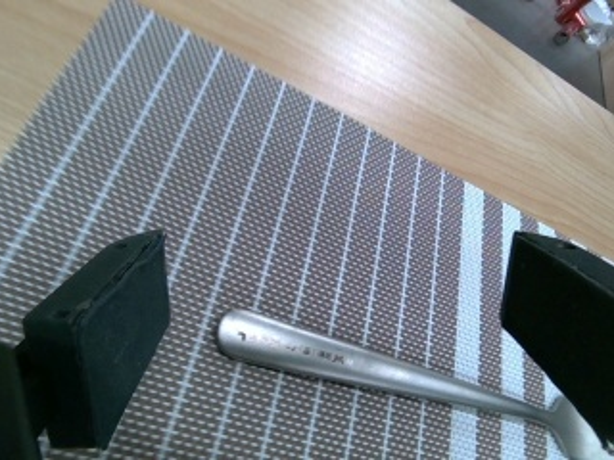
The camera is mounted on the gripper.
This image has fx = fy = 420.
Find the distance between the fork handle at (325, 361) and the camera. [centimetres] 12.4 cm
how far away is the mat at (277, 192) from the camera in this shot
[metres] 0.140 m
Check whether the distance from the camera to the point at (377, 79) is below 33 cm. Yes
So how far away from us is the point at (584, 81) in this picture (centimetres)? 178.4 cm
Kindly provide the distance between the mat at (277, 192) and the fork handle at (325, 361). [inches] 2.2 in
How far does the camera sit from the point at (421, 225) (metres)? 0.164 m
